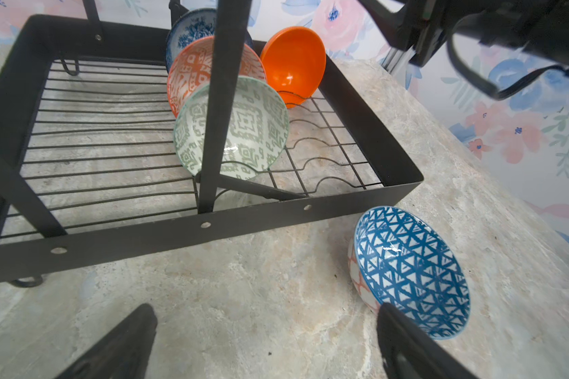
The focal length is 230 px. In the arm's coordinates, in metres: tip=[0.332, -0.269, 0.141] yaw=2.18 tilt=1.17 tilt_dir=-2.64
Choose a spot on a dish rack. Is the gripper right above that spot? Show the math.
Dish rack: pixel (70, 189)
Spot straight below the gripper: (228, 352)
Error right in the picture: about -0.172 m
Error up in the picture: about 0.126 m
Picture right, in the arm's axes = (cos(yaw), sin(yaw)) = (cos(2.18), sin(2.18)) = (-0.572, 0.820)
Picture up, in the arm's axes = (-sin(yaw), cos(yaw)) = (-0.820, -0.572)
Move = error right * picture right + error up * picture up = -0.172 * (-0.572, 0.820) + 0.126 * (-0.820, -0.572) = (-0.005, -0.213) m
New position = tip + move = (0.332, -0.269) + (-0.005, -0.213) = (0.327, -0.482) m
Length of the move = sqrt((-0.005)^2 + (-0.213)^2) = 0.213 m
Lined up (within 0.02 m)? 0.213 >= 0.02, so no
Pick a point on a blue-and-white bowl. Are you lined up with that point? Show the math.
Blue-and-white bowl: pixel (411, 273)
Spot straight below the gripper: (228, 352)
Error right in the picture: about 0.197 m
Error up in the picture: about 0.070 m
Picture right, in the arm's axes = (cos(yaw), sin(yaw)) = (cos(2.18), sin(2.18)) = (-0.572, 0.820)
Picture up, in the arm's axes = (-sin(yaw), cos(yaw)) = (-0.820, -0.572)
Move = error right * picture right + error up * picture up = 0.197 * (-0.572, 0.820) + 0.070 * (-0.820, -0.572) = (-0.170, 0.121) m
New position = tip + move = (0.332, -0.269) + (-0.170, 0.121) = (0.162, -0.148) m
Length of the move = sqrt((-0.170)^2 + 0.121^2) = 0.209 m
Lined up (within 0.02 m)? 0.209 >= 0.02, so no
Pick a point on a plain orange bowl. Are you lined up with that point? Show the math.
Plain orange bowl: pixel (293, 57)
Spot straight below the gripper: (228, 352)
Error right in the picture: about 0.059 m
Error up in the picture: about 0.354 m
Picture right, in the arm's axes = (cos(yaw), sin(yaw)) = (cos(2.18), sin(2.18)) = (-0.572, 0.820)
Picture up, in the arm's axes = (-sin(yaw), cos(yaw)) = (-0.820, -0.572)
Move = error right * picture right + error up * picture up = 0.059 * (-0.572, 0.820) + 0.354 * (-0.820, -0.572) = (-0.324, -0.154) m
New position = tip + move = (0.332, -0.269) + (-0.324, -0.154) = (0.008, -0.423) m
Length of the move = sqrt((-0.324)^2 + (-0.154)^2) = 0.359 m
Lined up (within 0.02 m)? 0.359 >= 0.02, so no
